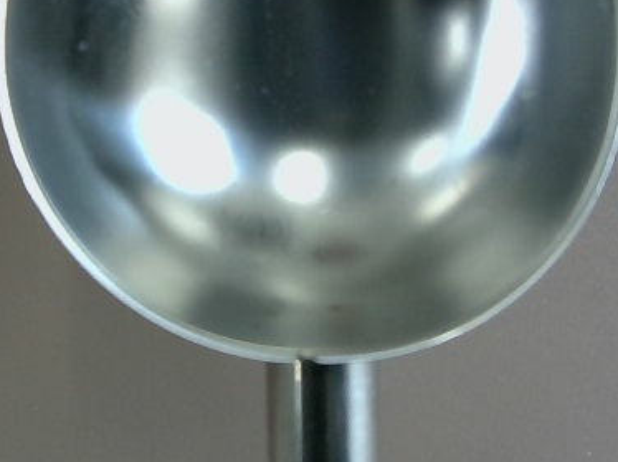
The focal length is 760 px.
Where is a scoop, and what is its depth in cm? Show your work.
Position in the image: (313, 53)
Edges: (12, 148), (613, 148)
Apparent size = 613 - 12 = 601 px
Actual size ≈ 12.6 cm
Distance from the camera = focal length * actual size / apparent size = 760 * 12.6 / 601 = 15.9 cm
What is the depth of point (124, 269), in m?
0.142
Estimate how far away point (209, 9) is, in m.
0.155
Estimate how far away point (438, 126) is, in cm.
15.7
